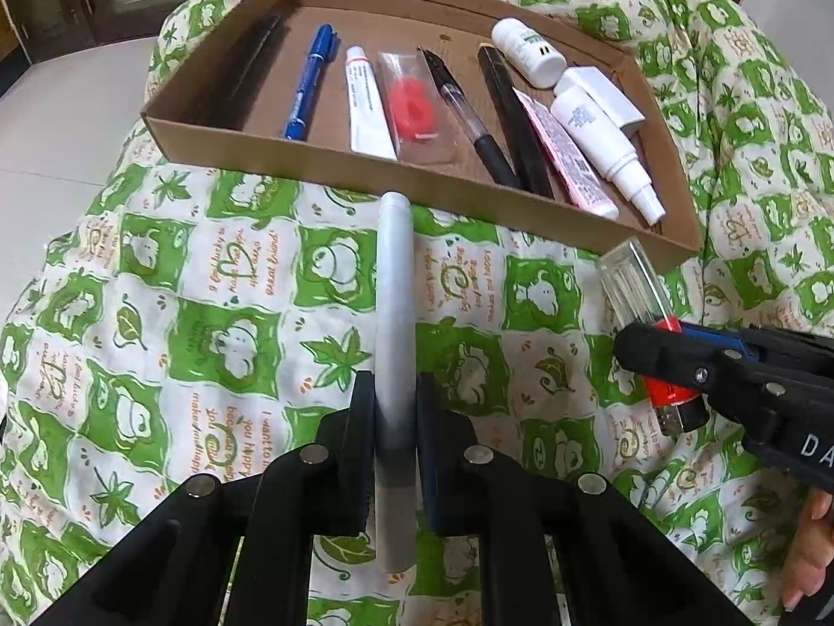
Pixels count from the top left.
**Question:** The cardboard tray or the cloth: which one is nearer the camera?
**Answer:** the cloth

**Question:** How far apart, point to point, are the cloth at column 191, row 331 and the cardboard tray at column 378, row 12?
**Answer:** about 28.2 centimeters

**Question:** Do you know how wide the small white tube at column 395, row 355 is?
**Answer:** about 1.2 centimeters

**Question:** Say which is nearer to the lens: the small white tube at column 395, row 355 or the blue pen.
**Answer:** the small white tube

